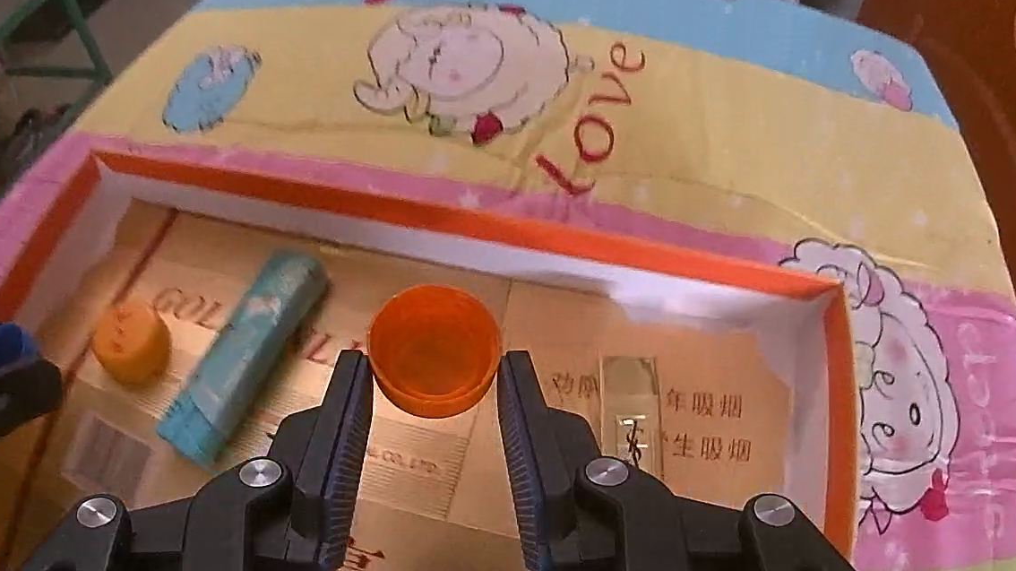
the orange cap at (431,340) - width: 2.9 cm
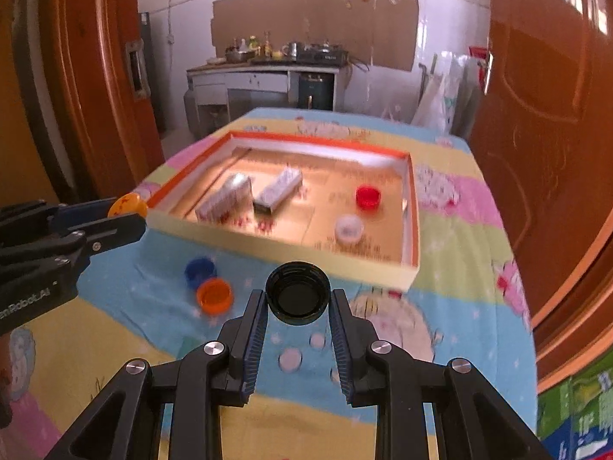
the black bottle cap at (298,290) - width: 2.9 cm
